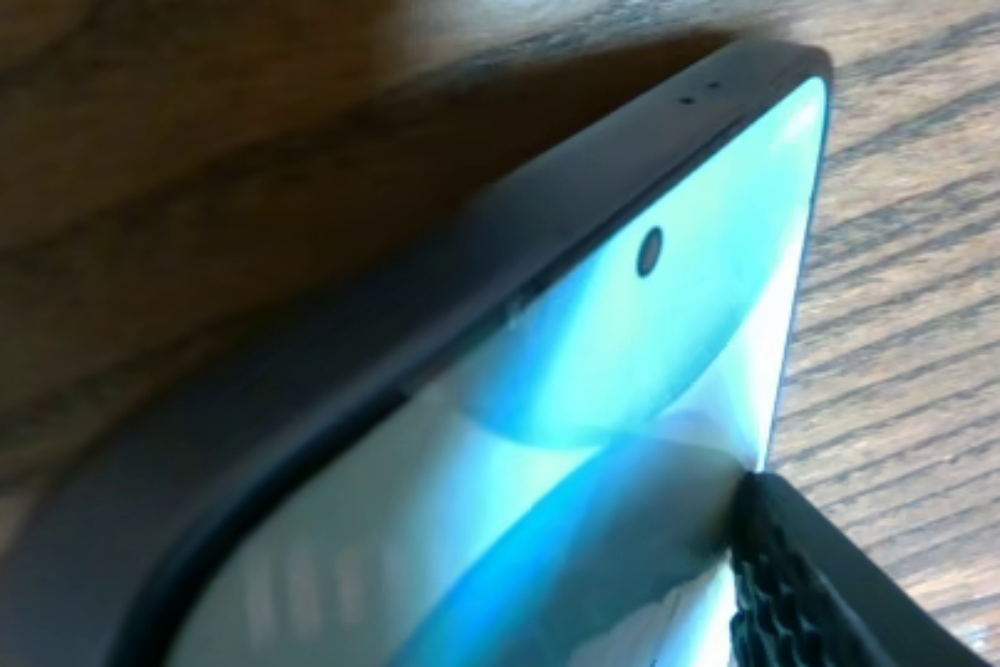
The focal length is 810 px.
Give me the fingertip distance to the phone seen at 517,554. The phone seen at 517,554 lies roughly 2.6 cm from the fingertips.
